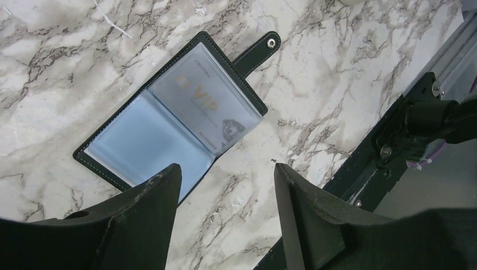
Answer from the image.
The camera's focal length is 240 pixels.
Based on the image, should the gripper go left or right to retreat from the card holder @ <193, 111>?
right

What sideways direction in this view does the greyish credit card need to be moved for it to be in line with the gripper?
right

Does forward motion of 0.049 m put the gripper's fingertips on the far side of the point level with the card holder @ <193, 111>? Write 1 for yes and 0 for no.
0

